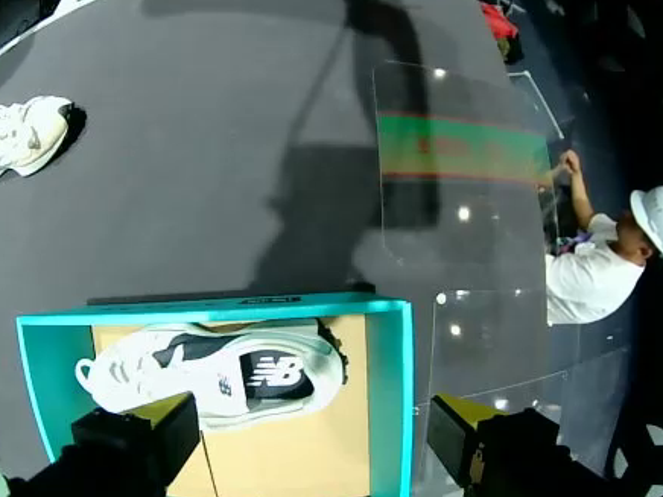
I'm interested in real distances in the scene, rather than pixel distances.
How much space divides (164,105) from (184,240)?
196 mm

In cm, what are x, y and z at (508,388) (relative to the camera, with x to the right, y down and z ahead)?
(26.0, 19.6, 38.4)

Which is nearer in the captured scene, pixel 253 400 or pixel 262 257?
pixel 253 400

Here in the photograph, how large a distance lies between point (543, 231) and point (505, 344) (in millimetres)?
179

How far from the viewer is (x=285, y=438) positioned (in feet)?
1.12

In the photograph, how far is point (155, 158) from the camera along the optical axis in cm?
36.0

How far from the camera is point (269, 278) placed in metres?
0.36

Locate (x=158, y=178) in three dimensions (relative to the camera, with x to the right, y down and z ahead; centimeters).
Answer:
(-21.6, -9.3, 35.9)

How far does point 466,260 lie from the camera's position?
39.1 cm

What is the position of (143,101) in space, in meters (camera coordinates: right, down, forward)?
(-0.261, -0.216, 0.365)

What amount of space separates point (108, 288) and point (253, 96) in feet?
1.01

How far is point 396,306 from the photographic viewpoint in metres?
0.23

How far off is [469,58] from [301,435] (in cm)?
60.6

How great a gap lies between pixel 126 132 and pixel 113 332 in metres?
0.27

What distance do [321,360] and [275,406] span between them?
2.66 inches

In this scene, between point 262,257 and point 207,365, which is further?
point 262,257

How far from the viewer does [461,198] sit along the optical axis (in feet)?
1.30

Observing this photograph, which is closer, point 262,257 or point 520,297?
point 262,257

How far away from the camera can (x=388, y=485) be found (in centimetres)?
26.3

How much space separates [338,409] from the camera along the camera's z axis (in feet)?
1.16

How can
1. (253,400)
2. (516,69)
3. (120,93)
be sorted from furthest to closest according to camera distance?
(516,69) > (120,93) > (253,400)

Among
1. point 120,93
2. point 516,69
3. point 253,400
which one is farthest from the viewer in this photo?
point 516,69

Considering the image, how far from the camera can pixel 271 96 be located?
1.256ft
